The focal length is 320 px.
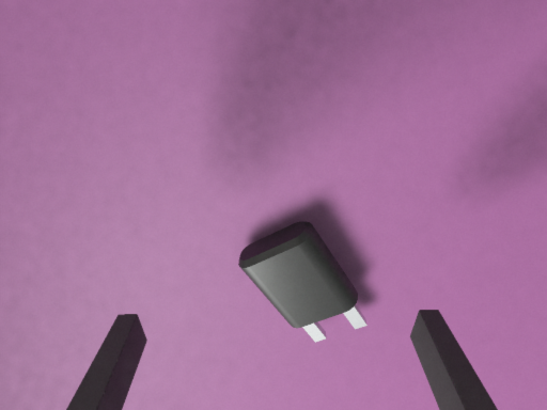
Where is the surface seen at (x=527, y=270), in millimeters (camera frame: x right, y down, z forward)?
(114, 30, 145)

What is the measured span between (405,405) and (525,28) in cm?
21.4

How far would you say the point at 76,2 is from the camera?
10.1cm

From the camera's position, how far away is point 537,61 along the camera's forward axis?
10.2 cm

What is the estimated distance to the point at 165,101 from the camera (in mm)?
116

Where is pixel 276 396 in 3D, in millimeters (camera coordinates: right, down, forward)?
(2, 126, 213)

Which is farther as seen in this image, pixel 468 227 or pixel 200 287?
pixel 200 287

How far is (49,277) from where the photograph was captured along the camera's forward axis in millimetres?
167

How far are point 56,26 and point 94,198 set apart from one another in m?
0.065

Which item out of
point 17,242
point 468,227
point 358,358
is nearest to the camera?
point 468,227

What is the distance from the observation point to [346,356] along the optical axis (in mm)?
186

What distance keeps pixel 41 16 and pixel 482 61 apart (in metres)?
0.142

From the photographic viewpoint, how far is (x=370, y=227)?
0.455 feet

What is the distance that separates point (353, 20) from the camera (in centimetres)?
9.9

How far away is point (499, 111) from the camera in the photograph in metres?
0.110

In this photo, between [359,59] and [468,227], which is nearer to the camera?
[359,59]

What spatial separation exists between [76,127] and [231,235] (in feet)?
0.244
